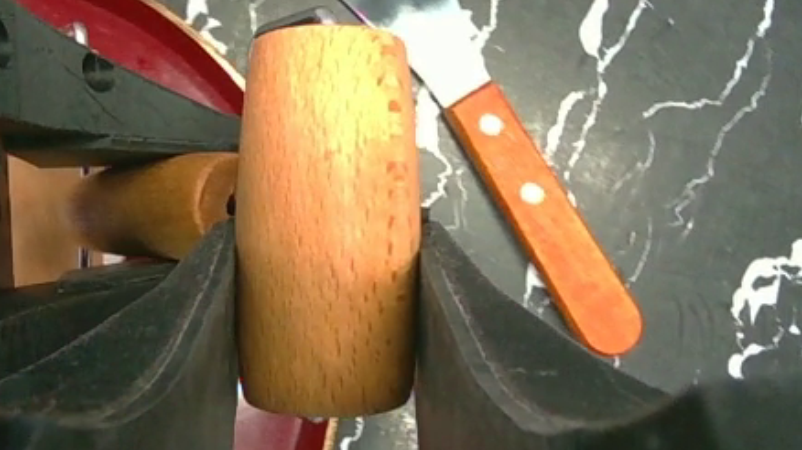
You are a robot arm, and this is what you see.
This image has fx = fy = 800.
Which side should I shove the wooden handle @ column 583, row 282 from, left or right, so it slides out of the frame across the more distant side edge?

right

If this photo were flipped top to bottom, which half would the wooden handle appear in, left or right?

right

